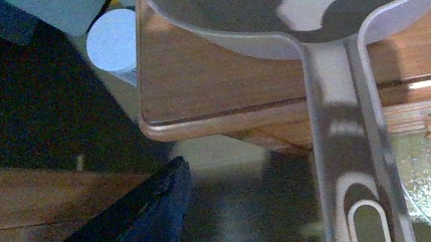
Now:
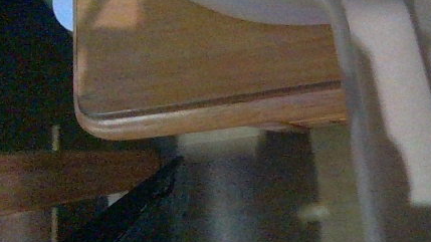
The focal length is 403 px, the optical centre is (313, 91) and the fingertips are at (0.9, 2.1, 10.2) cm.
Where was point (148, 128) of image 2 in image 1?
[189, 130]
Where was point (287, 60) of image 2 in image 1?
[281, 82]
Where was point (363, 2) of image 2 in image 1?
[320, 46]
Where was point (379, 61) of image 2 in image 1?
[328, 85]
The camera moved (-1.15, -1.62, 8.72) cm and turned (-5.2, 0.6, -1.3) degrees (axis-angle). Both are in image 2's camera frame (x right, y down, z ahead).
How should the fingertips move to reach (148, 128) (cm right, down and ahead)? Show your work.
Same point in image 1: (189, 130)
Lens distortion: small
Corrected for the turn = (189, 130) rotated by (5.2, -0.6, 1.3) degrees = (184, 91)
Shift in y = 91 - 128 = -37 px
Pixels from centre = 91 - 91 = 0 px
Depth = (focal length × move down - pixels from centre × move ahead) / shift = (403 × (-1.62) - 0 × 8.72) / (-37) = (-652.86 - 0) / (-37) = -652.86 / (-37) = 17.6 cm
Right of the camera = (x - centre x) × depth / focal length = (148 - 313) × 17.6 / 403 = -7.2 cm
Down from the camera = (y - centre y) × depth / focal length = (128 - 91) × 17.6 / 403 = 1.6 cm
From the fingertips = (right, down, depth) - fingertips = (-7.2, 1.6, 17.6) - (0.9, 2.1, 10.2) = (-8.1, -0.5, 7.4) cm
Would closing now pinch that exact spot? no
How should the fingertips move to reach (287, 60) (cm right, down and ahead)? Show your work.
Same point in image 1: (281, 82)
Lens distortion: small, but the parallax is too slight for a reliable depth
Depth by eye ≈ 16.8 cm
Right of the camera = (x - centre x) × depth / focal length = (287 - 313) × 16.8 / 403 = -1.1 cm
Down from the camera = (y - centre y) × depth / focal length = (60 - 91) × 16.8 / 403 = -1.3 cm
From the fingertips = (right, down, depth) - fingertips = (-1.1, -1.3, 16.8) - (0.9, 2.1, 10.2) = (-2.0, -3.4, 6.6) cm
Would closing now pinch that exact spot? no
